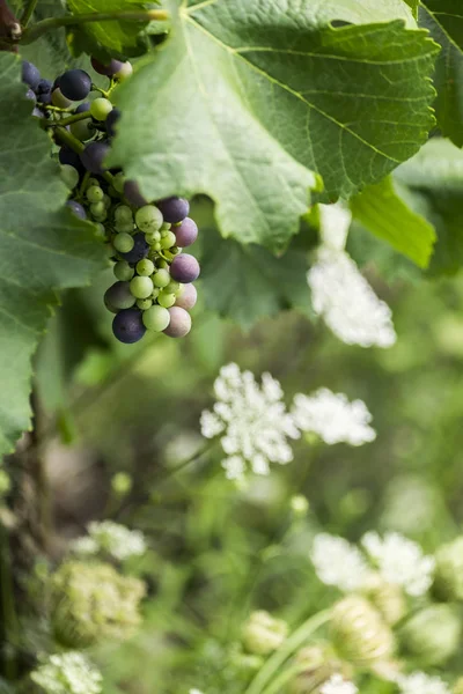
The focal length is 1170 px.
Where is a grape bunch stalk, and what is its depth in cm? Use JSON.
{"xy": [119, 206], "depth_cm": 44.2}
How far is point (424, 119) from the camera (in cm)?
46.4
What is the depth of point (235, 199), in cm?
43.0
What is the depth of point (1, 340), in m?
0.45
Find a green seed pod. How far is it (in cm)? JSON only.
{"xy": [93, 604], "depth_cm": 59.5}
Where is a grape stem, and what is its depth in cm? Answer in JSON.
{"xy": [90, 17], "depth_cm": 43.2}
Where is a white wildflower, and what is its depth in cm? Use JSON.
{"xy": [346, 289], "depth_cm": 75.3}
